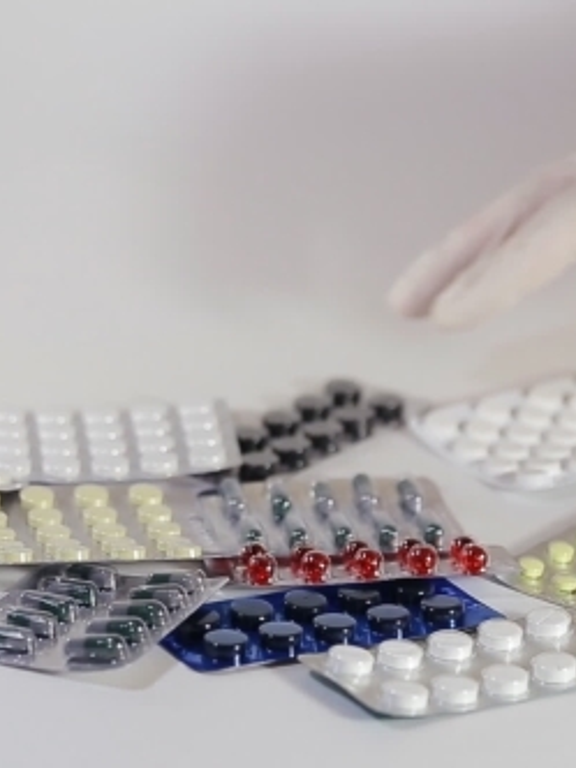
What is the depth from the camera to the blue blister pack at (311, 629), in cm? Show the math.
Opposite edges: (161, 640), (484, 604)
Physical span parallel to the image plane ≈ 11.6 cm
Span in the image = sqrt((484 - 161)^2 + (640 - 604)^2) = 325 px
Focal length ≈ 1980 px
Depth = focal length * physical span / span in the image = 1980 * 11.6 / 325 = 70.7 cm
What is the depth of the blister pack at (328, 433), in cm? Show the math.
Opposite edges: (237, 469), (405, 406)
Physical span parallel to the image plane ≈ 8.2 cm
Span in the image = sqrt((405 - 237)^2 + (469 - 406)^2) = 179 px
Depth = focal length * physical span / span in the image = 1980 * 8.2 / 179 = 90.7 cm
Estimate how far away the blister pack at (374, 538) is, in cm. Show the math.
Opposite edges: (204, 567), (491, 549)
Physical span parallel to the image plane ≈ 11.3 cm
Span in the image = sqrt((491 - 204)^2 + (567 - 549)^2) = 288 px
Depth = focal length * physical span / span in the image = 1980 * 11.3 / 288 = 77.7 cm
